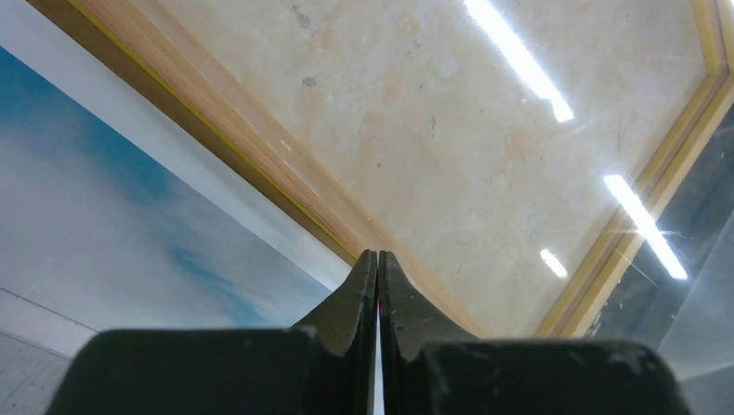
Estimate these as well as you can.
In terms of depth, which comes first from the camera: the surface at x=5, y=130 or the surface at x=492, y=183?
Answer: surface at x=5, y=130
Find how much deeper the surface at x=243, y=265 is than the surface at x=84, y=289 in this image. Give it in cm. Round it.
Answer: 3
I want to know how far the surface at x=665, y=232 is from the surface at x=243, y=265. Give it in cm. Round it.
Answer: 36
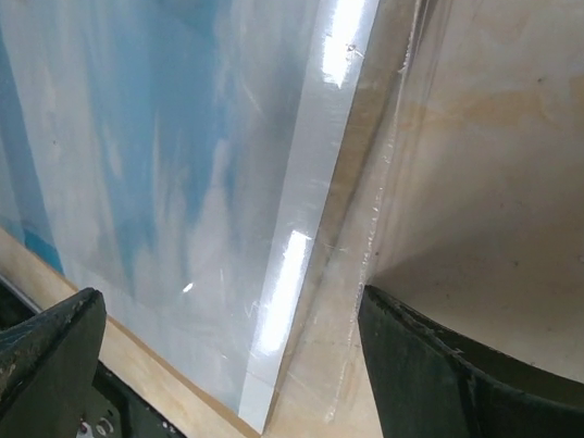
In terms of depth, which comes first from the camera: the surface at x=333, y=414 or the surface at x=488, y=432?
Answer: surface at x=488, y=432
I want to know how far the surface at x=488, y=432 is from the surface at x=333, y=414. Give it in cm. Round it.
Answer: 11
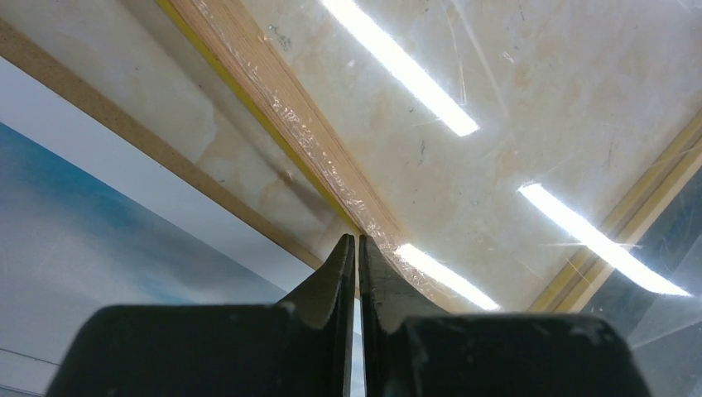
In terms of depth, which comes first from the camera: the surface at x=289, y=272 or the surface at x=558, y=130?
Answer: surface at x=289, y=272
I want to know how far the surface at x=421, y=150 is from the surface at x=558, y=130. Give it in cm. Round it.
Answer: 11
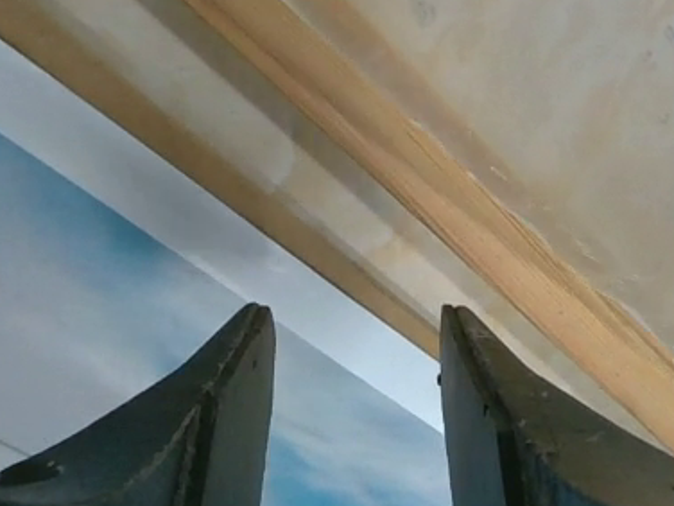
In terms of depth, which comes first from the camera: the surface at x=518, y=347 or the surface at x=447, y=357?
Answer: surface at x=447, y=357
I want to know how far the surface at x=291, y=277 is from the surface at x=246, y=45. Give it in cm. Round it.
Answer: 5
